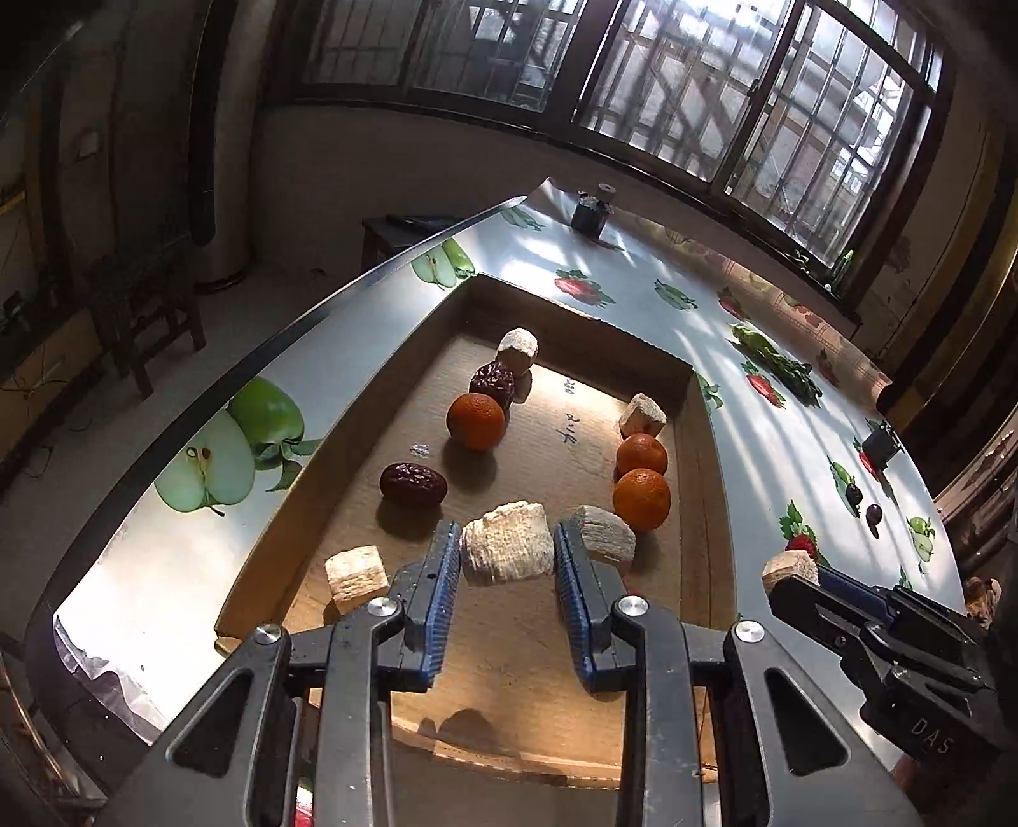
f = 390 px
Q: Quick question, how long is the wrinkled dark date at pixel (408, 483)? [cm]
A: approximately 3.2 cm
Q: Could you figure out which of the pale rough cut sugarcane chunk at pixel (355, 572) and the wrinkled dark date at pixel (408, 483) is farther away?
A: the wrinkled dark date
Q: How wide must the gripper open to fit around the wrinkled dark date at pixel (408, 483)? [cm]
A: approximately 2.0 cm
